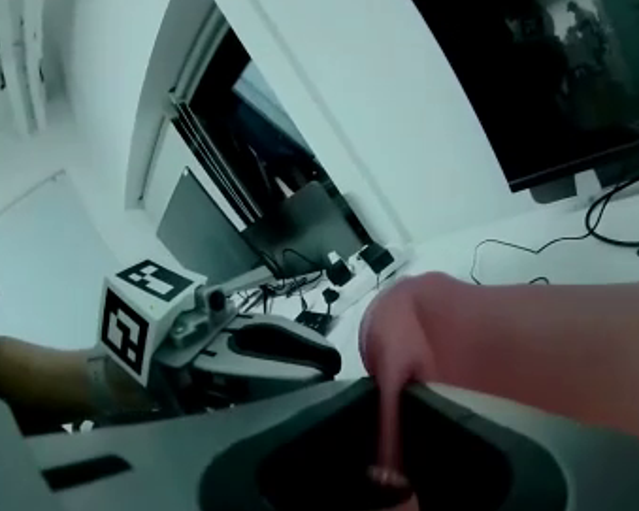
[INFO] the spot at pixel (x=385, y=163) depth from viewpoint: 64.8 centimetres.
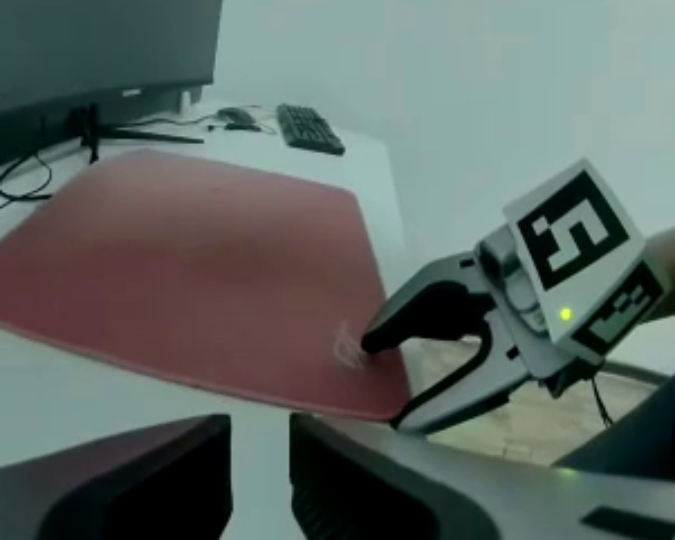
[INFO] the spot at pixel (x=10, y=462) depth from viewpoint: 12.2 centimetres.
